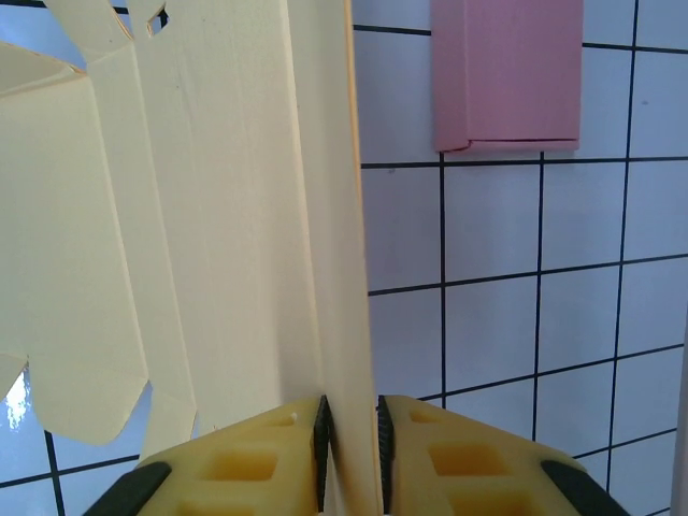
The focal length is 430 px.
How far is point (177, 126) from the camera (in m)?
0.15
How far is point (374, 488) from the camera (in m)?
0.08
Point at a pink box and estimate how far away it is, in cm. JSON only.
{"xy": [505, 54], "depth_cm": 30.0}
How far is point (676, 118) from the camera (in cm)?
41.2
